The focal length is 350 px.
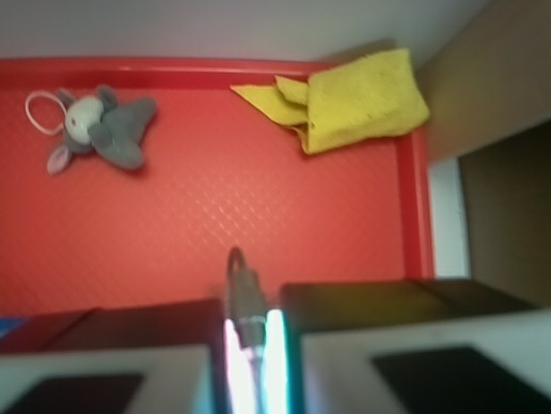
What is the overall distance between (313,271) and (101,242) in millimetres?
158

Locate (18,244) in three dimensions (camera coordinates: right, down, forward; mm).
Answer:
(-188, 27, 240)

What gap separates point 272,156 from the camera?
276mm

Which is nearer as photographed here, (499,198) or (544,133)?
(544,133)

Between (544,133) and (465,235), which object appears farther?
(465,235)

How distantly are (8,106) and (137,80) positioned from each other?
0.104 m

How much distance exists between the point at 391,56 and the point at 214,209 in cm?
16.5

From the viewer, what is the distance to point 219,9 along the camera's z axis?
218 mm

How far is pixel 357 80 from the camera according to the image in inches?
9.75

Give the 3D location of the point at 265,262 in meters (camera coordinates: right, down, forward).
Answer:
(-0.007, 0.041, 0.263)

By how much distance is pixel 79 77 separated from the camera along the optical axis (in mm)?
258

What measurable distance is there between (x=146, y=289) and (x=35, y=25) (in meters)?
0.198

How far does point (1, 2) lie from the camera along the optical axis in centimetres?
19.3

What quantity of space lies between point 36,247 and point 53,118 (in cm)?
10.0

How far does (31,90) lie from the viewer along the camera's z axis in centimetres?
25.7

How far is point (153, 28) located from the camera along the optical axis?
232 millimetres

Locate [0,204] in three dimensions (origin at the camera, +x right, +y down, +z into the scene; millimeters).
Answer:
(-205, -2, 242)

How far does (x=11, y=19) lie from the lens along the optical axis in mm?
209

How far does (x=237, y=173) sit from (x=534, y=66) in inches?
7.63

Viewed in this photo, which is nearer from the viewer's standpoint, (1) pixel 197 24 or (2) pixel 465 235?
(1) pixel 197 24

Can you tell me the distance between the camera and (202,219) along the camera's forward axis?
0.857 feet
